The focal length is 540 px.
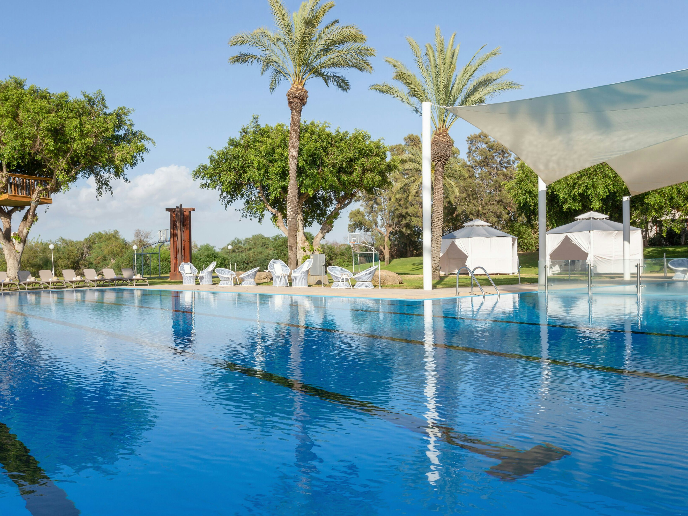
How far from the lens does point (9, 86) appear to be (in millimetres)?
25288

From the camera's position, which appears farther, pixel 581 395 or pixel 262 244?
pixel 262 244

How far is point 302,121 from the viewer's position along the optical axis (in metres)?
29.9

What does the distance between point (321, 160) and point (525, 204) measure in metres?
15.7

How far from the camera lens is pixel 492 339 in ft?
25.5

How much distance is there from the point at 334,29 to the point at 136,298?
42.7 feet

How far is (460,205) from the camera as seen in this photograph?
49359 mm

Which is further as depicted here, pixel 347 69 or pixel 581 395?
pixel 347 69

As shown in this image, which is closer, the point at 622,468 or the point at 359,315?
the point at 622,468

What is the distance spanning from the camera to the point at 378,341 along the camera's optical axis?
307 inches

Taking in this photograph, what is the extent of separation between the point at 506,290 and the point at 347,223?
37240 millimetres

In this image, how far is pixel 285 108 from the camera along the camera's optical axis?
24.0 metres

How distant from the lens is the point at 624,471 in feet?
9.92

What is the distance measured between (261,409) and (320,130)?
26.4 metres

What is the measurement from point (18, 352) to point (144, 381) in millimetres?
3099

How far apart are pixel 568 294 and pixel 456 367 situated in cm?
1111

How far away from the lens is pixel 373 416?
416cm

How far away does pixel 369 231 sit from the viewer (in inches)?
2085

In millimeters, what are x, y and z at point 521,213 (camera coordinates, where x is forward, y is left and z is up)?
(38514, -12622, 3150)

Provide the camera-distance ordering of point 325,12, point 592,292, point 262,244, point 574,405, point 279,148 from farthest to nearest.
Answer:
point 262,244 > point 279,148 > point 325,12 > point 592,292 > point 574,405

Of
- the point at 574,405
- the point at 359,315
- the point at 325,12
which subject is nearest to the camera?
the point at 574,405

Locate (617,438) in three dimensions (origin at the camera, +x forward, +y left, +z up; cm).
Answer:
(355, -179, -118)

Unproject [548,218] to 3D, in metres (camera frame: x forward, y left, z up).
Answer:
(37.73, -14.21, 2.74)
